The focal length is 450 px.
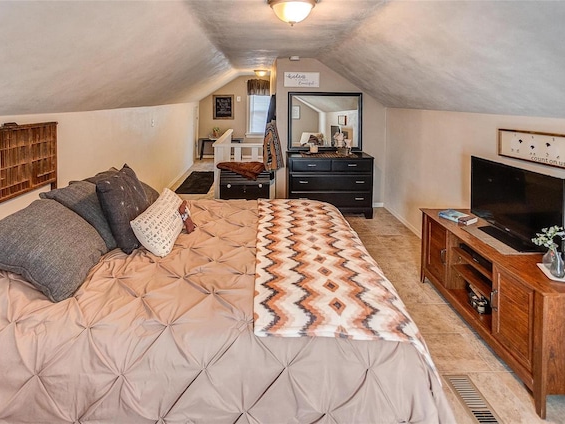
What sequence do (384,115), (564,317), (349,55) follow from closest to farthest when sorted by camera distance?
(564,317)
(349,55)
(384,115)

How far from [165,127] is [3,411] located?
227 inches

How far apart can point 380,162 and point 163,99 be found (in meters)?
2.99

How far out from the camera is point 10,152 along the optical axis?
2445 mm

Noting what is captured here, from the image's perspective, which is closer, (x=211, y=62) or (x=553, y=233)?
(x=553, y=233)

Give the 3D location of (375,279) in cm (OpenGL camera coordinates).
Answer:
(41, -30, -201)

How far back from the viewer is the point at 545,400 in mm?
2104

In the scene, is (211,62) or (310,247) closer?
(310,247)

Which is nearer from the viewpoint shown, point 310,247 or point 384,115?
point 310,247

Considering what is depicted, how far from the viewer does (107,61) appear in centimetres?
272

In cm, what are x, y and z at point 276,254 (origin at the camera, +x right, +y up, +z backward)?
(-3, -21, -228)

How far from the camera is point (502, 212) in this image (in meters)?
2.91

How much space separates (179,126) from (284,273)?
6607mm

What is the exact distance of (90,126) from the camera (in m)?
3.67

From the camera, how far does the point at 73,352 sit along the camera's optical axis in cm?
156

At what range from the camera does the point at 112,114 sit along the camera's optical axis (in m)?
4.25

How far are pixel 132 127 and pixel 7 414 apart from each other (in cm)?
392

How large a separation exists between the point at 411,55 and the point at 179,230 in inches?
81.3

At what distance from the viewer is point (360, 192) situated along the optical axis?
5695mm

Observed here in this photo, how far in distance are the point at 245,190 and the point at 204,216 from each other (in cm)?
250

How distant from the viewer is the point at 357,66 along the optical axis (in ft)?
15.5

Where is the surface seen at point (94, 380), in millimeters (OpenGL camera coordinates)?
(-646, -579, -1540)

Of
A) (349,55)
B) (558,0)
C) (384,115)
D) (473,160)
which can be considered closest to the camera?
(558,0)
